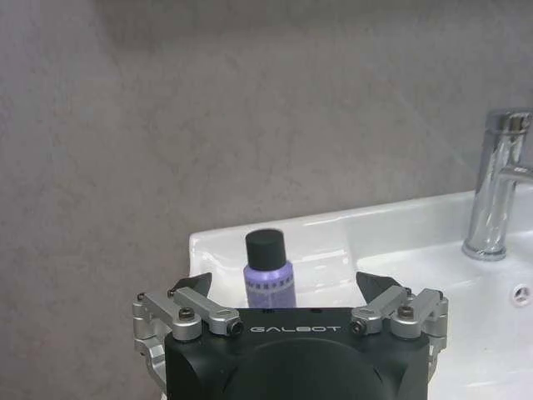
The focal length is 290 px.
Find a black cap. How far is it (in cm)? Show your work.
Location: (268, 264)
Edge pixels: (263, 229), (268, 271)
Size in pixels = sqrt((268 - 263)**2 + (271 - 229)**2) = 42 px
Actual size ~ 3.8 cm
Distance = focal length * actual size / size in pixels = 290 * 3.8 / 42 = 26.2 cm
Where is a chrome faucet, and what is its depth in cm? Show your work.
Location: (496, 187)
Edge pixels: (488, 260), (517, 108)
Size in pixels = sqrt((517 - 488)**2 + (260 - 108)**2) = 155 px
Actual size ~ 19.1 cm
Distance = focal length * actual size / size in pixels = 290 * 19.1 / 155 = 35.7 cm
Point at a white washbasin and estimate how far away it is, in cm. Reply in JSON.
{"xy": [350, 234], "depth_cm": 38.9}
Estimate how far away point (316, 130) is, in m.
0.361
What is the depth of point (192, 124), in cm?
34.0
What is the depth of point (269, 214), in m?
0.383
